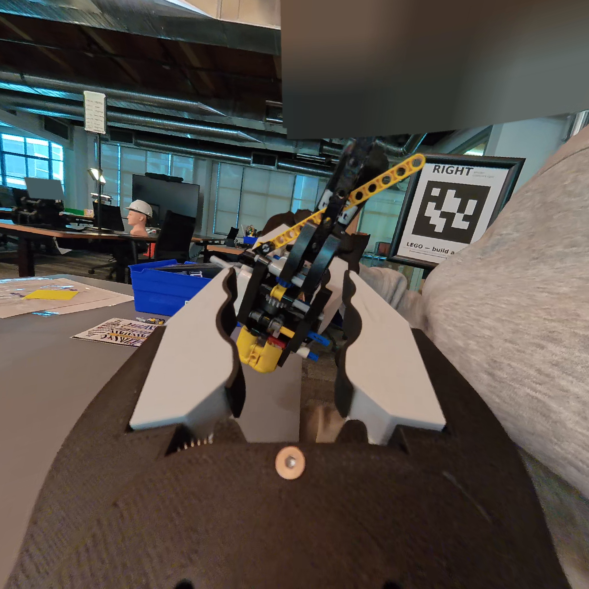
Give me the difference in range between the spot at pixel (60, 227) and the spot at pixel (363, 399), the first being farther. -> approximately 2.0 meters
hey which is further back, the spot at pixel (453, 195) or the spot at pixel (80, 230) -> the spot at pixel (80, 230)
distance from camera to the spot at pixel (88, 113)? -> approximately 2.3 meters
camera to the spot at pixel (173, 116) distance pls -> approximately 4.9 meters
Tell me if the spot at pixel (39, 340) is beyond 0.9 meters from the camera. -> no
